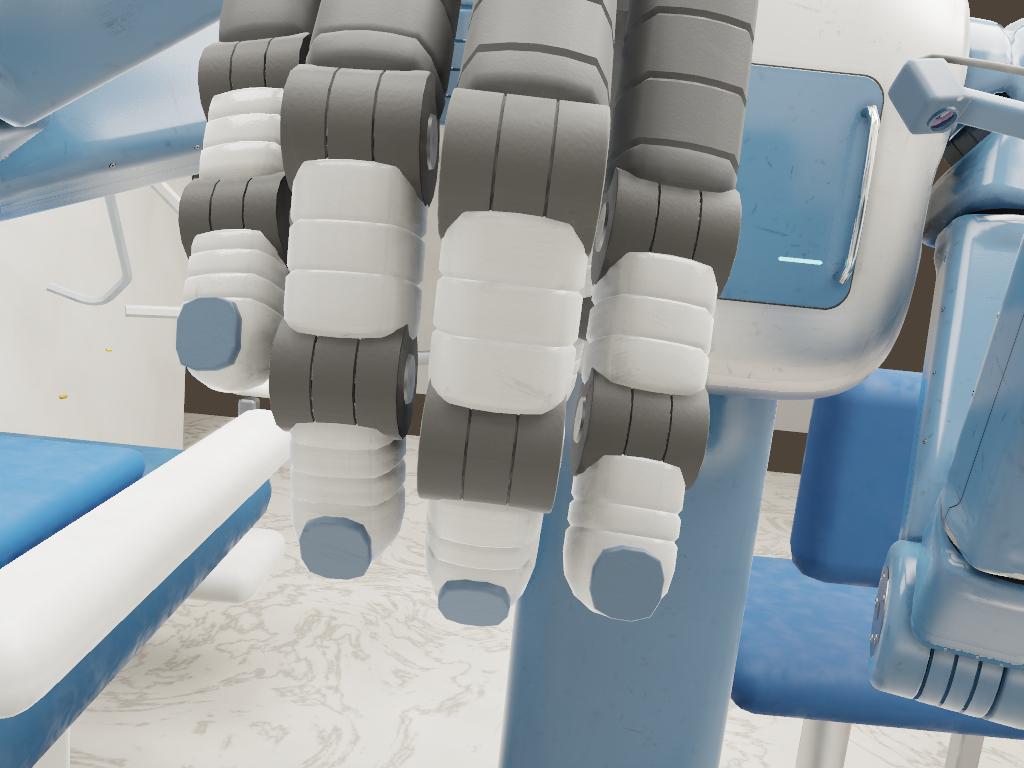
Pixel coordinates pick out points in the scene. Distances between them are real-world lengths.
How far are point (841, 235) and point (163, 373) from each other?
11.660ft

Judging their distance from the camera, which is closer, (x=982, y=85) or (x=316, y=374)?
(x=316, y=374)

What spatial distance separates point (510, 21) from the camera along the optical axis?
0.411 ft

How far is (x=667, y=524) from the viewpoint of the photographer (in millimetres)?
139

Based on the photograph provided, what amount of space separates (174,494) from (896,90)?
931mm

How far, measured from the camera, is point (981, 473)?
45.9cm

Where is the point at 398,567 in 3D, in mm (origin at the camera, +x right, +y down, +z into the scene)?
(-433, 701, 3170)

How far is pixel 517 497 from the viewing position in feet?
0.41

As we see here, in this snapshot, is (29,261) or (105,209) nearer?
(29,261)

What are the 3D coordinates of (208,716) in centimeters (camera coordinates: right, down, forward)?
(-77.7, 85.1, 212.4)

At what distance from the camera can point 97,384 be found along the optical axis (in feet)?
10.23

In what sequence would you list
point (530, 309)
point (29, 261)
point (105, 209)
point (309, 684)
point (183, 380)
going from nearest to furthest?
point (530, 309), point (309, 684), point (29, 261), point (105, 209), point (183, 380)

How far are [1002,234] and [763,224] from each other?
193mm

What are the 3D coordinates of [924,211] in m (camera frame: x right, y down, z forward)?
(0.341, -0.143, 0.687)

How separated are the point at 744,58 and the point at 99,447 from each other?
62.28 inches

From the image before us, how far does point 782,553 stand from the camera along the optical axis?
376.0 cm

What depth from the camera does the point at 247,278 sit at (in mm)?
136

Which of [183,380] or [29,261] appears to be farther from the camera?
[183,380]

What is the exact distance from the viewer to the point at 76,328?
2.93 m

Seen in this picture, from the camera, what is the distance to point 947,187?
72.2 centimetres

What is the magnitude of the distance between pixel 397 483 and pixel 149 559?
855mm

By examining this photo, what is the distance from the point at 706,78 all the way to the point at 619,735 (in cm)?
98.7

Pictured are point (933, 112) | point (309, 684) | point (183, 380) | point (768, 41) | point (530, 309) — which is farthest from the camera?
point (183, 380)
